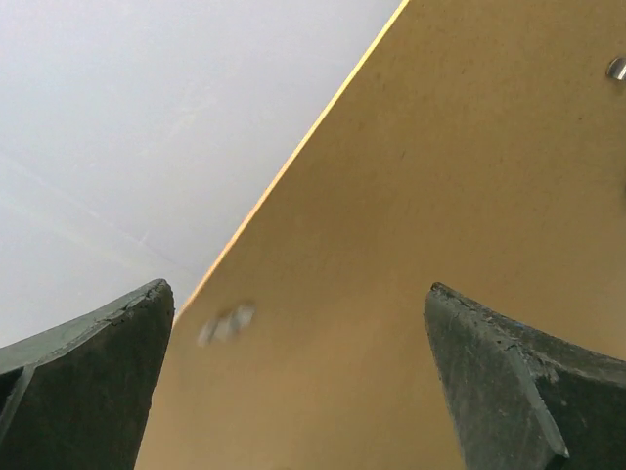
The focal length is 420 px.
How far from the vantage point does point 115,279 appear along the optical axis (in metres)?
0.529

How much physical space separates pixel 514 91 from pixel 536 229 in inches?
2.96

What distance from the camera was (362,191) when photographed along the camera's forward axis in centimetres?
14.8

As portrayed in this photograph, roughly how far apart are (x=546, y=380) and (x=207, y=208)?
1.764 ft

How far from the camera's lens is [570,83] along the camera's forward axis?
158 mm

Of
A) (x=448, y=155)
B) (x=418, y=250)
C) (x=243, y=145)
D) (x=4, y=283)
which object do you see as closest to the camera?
(x=448, y=155)

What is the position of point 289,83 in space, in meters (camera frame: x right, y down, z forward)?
(-0.033, -0.210, 0.587)

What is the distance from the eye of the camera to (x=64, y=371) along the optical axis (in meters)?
0.081

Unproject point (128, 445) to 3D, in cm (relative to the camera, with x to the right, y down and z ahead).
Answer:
(-4.9, 5.6, 11.1)

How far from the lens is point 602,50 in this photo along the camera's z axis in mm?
154

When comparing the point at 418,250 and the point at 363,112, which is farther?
the point at 418,250

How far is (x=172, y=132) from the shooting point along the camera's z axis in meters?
0.509

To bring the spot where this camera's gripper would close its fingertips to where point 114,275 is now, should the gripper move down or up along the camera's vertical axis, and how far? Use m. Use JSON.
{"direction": "down", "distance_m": 0.032}

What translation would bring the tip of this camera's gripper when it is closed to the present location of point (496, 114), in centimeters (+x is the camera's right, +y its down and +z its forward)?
(7.1, -6.2, 0.4)

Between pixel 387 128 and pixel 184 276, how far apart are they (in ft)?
1.662

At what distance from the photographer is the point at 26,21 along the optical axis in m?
0.386

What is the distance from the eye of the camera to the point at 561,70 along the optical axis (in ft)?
0.502

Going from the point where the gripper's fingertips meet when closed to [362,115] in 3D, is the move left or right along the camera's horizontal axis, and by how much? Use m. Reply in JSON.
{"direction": "right", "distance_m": 0.021}

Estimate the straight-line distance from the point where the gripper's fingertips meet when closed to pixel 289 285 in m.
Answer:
0.009

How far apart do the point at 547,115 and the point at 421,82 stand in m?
0.061

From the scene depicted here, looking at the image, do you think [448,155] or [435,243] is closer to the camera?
[448,155]

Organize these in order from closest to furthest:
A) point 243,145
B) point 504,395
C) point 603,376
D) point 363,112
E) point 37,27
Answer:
point 603,376, point 504,395, point 363,112, point 37,27, point 243,145

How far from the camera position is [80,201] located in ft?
1.539

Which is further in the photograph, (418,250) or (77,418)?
(418,250)

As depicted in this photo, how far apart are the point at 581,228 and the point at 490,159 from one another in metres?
0.086

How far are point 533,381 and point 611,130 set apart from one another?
0.490ft

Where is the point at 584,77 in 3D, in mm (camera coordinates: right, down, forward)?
(101, -59, 159)
